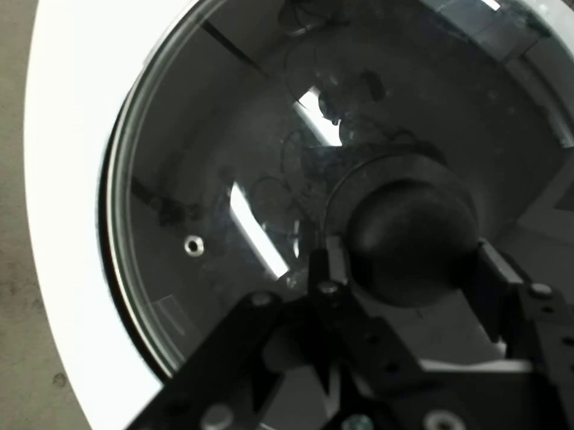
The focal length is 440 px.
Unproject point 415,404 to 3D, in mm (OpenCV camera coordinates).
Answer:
(23, 33, 75)

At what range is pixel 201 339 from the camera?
0.749 feet

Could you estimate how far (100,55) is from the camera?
1.025ft

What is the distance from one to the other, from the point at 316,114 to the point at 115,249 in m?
0.120

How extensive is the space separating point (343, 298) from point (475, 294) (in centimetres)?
6.0

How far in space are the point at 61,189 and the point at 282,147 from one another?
0.190 m

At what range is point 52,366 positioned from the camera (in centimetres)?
119.8

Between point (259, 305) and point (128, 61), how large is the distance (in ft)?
0.841

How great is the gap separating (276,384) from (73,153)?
268 mm

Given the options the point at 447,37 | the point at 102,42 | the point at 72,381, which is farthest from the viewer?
the point at 72,381

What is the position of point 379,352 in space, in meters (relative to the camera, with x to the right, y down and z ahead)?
(0.020, 0.029, 0.091)

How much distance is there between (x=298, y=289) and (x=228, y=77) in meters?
0.113

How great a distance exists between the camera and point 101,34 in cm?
31.0

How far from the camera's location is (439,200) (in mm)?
154

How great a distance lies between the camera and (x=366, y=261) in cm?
15.8

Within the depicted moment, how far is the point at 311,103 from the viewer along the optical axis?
225 millimetres

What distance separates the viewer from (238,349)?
10.1 centimetres

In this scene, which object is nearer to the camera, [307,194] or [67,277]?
[307,194]

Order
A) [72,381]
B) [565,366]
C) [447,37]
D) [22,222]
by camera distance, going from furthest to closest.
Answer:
[22,222]
[72,381]
[447,37]
[565,366]

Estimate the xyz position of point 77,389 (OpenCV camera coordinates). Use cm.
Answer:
(-16.1, 13.5, 35.5)

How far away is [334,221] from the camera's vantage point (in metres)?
0.176

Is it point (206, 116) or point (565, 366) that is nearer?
point (565, 366)

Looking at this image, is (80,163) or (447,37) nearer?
(447,37)
